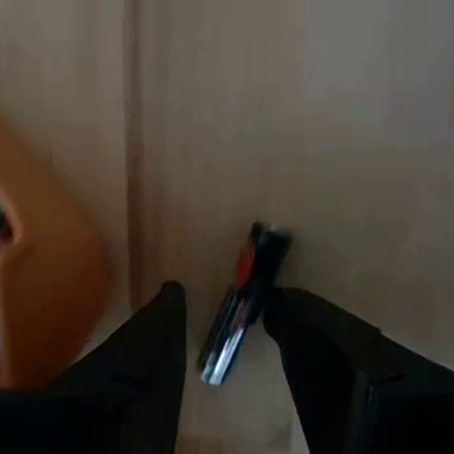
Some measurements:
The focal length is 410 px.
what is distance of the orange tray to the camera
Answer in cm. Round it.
10
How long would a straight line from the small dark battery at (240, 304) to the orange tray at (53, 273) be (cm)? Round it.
5
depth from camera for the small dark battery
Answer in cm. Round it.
11
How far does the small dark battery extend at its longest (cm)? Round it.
5
